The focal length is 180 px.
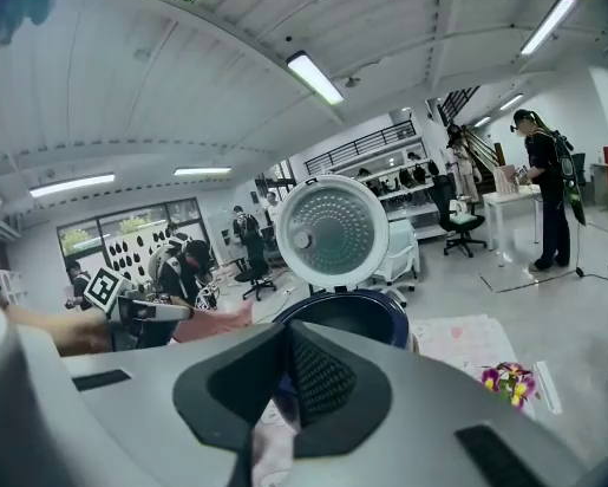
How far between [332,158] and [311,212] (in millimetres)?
4294

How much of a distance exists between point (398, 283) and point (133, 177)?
4.800 m

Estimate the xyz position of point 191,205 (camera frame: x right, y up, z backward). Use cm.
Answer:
(-298.9, 101.7, -417.5)

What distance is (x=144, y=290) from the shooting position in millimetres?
2856

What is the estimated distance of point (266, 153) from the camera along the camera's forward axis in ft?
13.498

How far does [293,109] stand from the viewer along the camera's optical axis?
2.500 metres

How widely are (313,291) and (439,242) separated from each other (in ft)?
7.458

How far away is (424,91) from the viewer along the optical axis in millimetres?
2353

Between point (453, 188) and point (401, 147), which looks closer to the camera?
point (453, 188)

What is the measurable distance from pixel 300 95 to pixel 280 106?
0.370m

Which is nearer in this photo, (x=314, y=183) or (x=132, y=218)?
(x=314, y=183)

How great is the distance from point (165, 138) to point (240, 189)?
2.969 metres

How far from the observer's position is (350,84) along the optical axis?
1730 millimetres

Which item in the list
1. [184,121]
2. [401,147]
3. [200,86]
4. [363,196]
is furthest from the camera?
[401,147]

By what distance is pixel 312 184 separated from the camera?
40.3cm

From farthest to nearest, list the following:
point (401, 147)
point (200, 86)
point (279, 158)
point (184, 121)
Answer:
1. point (279, 158)
2. point (401, 147)
3. point (184, 121)
4. point (200, 86)

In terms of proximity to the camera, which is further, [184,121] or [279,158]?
[279,158]

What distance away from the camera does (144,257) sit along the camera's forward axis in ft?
10.380

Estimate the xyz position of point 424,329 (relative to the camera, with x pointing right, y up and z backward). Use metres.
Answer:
(0.369, -0.262, -0.465)

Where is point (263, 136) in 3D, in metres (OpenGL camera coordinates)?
(-0.784, 2.141, -3.168)

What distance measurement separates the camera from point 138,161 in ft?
6.952

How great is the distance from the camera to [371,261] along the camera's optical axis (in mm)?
398

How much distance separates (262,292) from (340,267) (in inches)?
114.03
